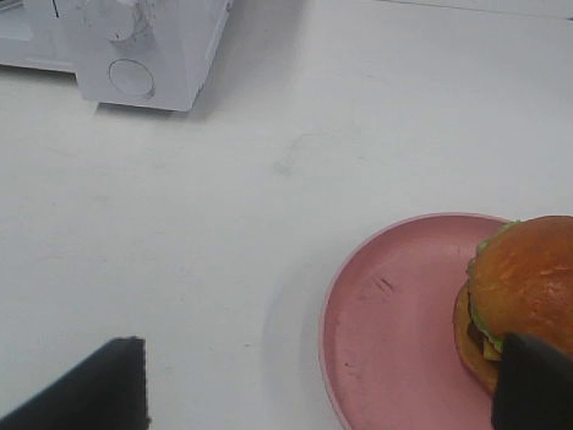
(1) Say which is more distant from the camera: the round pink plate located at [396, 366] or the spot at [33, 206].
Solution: the spot at [33, 206]
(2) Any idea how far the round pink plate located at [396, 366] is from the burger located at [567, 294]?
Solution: around 119 millimeters
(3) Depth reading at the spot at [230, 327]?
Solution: around 408 millimeters
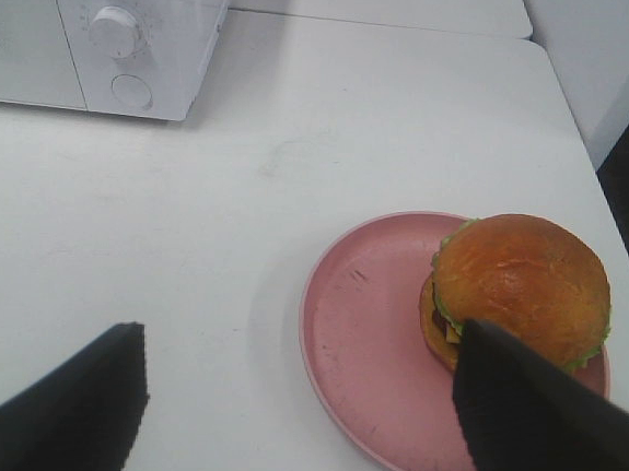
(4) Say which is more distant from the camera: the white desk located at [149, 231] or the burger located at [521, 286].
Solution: the white desk
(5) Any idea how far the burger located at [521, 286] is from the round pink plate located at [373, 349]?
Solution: around 116 millimeters
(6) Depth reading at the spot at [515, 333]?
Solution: around 327 millimeters
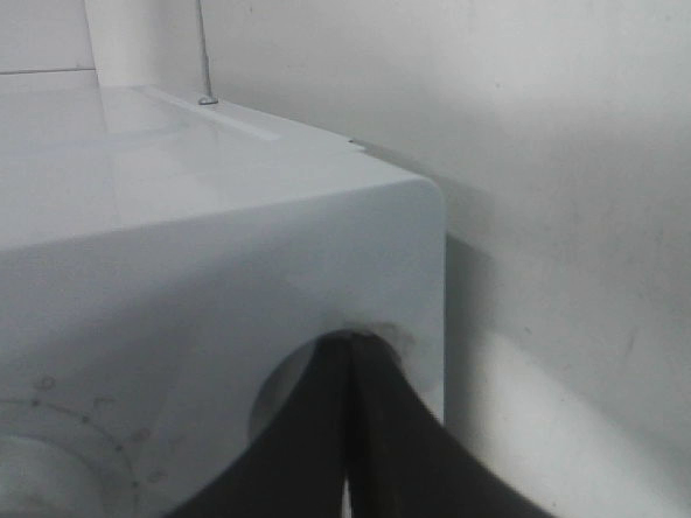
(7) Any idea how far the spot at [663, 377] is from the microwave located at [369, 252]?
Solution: around 57 millimeters
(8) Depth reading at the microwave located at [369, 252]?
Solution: around 116 millimeters
